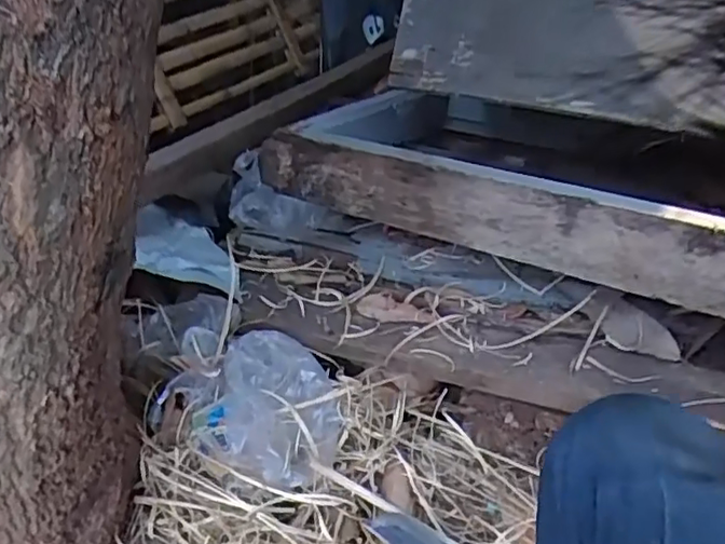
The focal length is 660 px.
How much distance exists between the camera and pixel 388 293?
1062mm

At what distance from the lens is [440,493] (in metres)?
0.868

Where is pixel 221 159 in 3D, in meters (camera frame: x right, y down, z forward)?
(-0.288, -0.231, 1.345)

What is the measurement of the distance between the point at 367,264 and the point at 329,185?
0.185m

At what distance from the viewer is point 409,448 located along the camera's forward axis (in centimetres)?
92.3

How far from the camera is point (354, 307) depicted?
1.037 meters

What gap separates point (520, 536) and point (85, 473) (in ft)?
1.701

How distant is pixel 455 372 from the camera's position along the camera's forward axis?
36.75 inches

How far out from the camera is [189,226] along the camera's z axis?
1204 mm

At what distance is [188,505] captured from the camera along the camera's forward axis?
2.669 ft

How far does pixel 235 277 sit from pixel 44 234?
54.3 centimetres

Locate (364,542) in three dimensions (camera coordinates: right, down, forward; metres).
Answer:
(0.002, 0.319, 0.775)

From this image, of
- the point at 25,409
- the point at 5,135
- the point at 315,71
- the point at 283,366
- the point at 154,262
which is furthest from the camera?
the point at 315,71

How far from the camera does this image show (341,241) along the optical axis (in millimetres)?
1179

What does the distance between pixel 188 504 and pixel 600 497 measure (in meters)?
0.558

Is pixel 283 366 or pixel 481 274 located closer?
pixel 283 366

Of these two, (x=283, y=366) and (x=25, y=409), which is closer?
(x=25, y=409)

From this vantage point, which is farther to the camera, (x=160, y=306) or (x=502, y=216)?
(x=160, y=306)

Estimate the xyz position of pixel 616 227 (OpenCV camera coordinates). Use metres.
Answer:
(0.314, -0.055, 0.811)

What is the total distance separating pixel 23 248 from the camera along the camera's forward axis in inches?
19.87

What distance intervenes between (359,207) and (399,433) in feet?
1.116

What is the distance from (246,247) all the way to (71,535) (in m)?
0.617

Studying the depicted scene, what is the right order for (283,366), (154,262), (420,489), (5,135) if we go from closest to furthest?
(5,135), (420,489), (283,366), (154,262)
